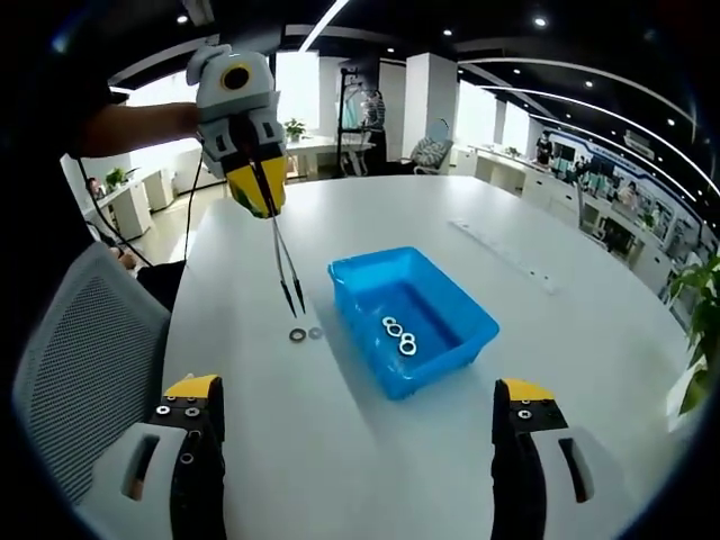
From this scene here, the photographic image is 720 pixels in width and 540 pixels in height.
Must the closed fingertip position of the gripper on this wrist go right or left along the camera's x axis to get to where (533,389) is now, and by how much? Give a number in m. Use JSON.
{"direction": "right", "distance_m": 0.076}

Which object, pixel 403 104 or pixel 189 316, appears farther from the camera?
pixel 403 104

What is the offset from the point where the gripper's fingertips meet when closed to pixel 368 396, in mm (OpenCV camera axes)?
(2, 50, 72)

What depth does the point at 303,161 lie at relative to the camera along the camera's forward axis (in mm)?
3020

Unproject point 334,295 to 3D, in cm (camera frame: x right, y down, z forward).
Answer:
(-3.3, 2.5, 28.9)

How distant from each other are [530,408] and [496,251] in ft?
1.407

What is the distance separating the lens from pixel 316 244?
1.374 feet

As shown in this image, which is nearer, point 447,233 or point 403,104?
point 447,233

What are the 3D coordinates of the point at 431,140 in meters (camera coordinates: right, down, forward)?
(0.717, -1.383, 2.086)

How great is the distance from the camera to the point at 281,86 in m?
2.832

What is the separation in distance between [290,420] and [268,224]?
42.2cm

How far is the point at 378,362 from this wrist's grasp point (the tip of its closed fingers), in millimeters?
71

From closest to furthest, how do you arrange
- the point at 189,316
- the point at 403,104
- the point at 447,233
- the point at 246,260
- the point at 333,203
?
the point at 189,316, the point at 246,260, the point at 447,233, the point at 333,203, the point at 403,104

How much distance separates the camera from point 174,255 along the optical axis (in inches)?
67.83

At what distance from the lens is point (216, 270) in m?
0.345

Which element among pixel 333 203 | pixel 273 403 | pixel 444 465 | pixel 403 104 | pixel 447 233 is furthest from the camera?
pixel 403 104

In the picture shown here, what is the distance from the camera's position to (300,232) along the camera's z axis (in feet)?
1.503

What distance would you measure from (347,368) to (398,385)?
0.071 meters

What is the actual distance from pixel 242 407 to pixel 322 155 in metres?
2.969

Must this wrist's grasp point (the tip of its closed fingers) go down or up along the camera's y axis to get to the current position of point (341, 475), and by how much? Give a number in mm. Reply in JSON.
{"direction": "down", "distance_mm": 94}

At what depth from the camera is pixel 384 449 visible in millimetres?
155

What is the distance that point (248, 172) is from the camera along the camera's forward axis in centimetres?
15.5

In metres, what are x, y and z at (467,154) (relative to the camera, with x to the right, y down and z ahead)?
(1.466, -1.665, 2.759)

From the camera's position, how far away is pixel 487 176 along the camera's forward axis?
277.0cm

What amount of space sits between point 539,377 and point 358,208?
0.514 metres

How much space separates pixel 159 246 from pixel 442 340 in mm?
2820

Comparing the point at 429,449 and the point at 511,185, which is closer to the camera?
the point at 429,449
